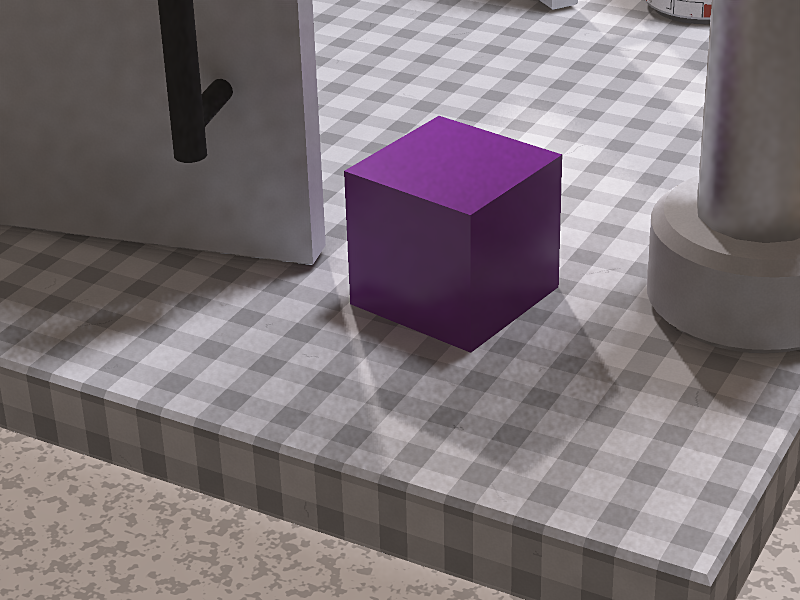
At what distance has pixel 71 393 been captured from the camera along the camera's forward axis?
1.815ft

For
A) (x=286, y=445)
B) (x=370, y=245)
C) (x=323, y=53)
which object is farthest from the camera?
(x=323, y=53)

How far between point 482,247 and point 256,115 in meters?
0.094

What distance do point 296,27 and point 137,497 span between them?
3.363 feet

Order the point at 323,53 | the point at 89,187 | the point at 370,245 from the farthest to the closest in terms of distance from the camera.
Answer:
1. the point at 323,53
2. the point at 89,187
3. the point at 370,245

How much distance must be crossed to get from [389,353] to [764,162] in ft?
0.439

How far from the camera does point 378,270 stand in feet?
1.875

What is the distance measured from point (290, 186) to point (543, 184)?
0.292ft

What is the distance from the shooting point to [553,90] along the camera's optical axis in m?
0.731

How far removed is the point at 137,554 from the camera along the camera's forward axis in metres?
1.463

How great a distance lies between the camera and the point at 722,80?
20.80 inches

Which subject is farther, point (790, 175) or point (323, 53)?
point (323, 53)

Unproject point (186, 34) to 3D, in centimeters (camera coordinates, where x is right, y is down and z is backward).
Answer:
(-6.6, -8.2, -53.3)

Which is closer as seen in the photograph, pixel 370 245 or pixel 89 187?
pixel 370 245

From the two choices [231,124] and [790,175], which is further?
[231,124]

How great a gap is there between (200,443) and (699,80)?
309 millimetres

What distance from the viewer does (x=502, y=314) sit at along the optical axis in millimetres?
569

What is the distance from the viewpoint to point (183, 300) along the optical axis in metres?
0.593

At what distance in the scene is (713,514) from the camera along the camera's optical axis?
48.7 cm

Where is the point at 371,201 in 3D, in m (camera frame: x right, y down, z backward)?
(-0.009, -0.032, -0.559)

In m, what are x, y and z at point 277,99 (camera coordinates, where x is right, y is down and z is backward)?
(-0.041, -0.067, -0.575)

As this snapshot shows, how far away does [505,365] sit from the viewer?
55.4 cm
